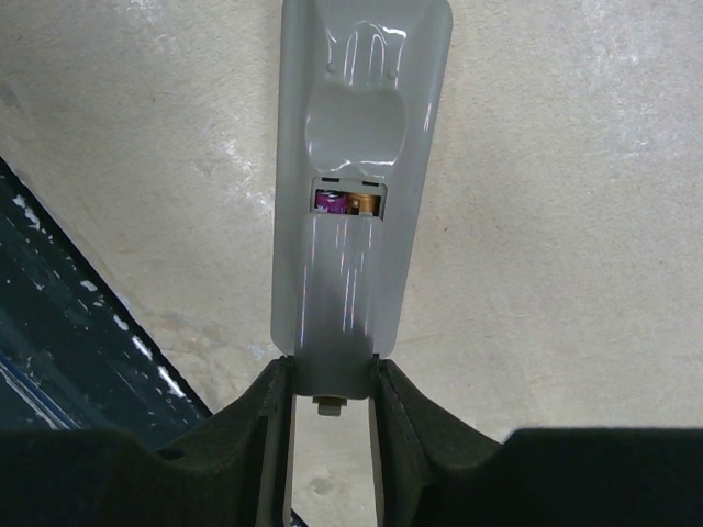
**Question:** Compute the norm of the vector from the spot at (688, 264) to the spot at (326, 479).
(A) 10.4 cm
(B) 19.3 cm
**Answer:** (B)

**Question:** Quick one: how much further out is the spot at (477, 329) than the spot at (134, 126)?
(A) 3.7 cm
(B) 5.6 cm
**Answer:** (A)

**Question:** What's the camera's distance to the spot at (688, 264)?
(A) 18.7 cm
(B) 35.6 cm
**Answer:** (A)

**Question:** How much is the distance from the spot at (477, 329) to the spot at (399, 293)?
(A) 4.6 cm
(B) 2.3 cm
(C) 1.1 cm
(D) 0.6 cm
**Answer:** (A)

**Question:** How far does the spot at (553, 407) lie from the point of view of this shot?
(A) 15.7 cm
(B) 22.2 cm
**Answer:** (B)

